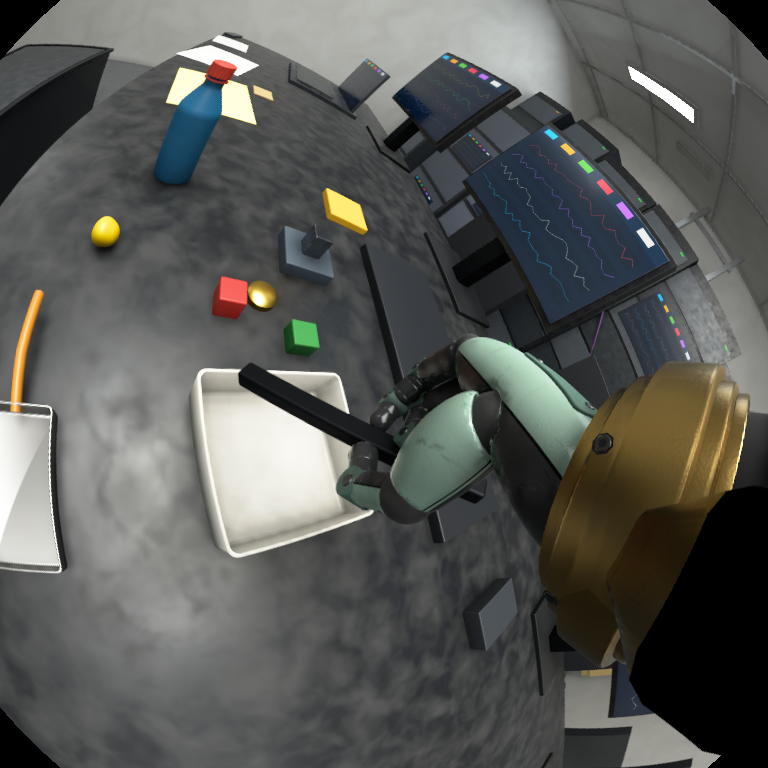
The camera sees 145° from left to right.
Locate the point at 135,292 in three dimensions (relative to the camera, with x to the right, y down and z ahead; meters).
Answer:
(-0.221, -0.081, 0.197)

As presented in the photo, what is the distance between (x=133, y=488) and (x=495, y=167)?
2.995 feet

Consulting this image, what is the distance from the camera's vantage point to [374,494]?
9.9 cm

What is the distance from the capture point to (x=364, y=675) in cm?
19.8

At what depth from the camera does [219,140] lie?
0.33 metres

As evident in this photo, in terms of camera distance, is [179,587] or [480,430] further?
[179,587]

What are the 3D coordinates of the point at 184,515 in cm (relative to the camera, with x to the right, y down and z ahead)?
(-14.6, 9.6, 17.3)

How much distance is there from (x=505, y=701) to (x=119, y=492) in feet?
2.10

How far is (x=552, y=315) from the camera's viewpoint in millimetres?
527

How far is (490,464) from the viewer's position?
0.08 meters

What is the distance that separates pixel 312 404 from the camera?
14.4cm

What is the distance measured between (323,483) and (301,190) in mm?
459

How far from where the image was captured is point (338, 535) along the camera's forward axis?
25.7 centimetres

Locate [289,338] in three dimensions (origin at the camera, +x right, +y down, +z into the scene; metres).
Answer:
(-0.095, -0.046, 0.291)

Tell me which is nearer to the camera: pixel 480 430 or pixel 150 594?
pixel 480 430

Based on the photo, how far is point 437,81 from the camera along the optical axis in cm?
70.9

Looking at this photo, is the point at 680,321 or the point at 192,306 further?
the point at 680,321

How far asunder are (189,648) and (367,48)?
3645 mm

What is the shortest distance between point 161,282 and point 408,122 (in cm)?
110.6

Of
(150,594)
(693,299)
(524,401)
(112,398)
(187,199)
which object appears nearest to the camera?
(524,401)

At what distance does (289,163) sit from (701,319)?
2546 millimetres

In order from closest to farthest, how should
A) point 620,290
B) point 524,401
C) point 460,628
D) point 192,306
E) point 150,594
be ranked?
point 524,401, point 150,594, point 192,306, point 460,628, point 620,290

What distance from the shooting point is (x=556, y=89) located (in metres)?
1.96
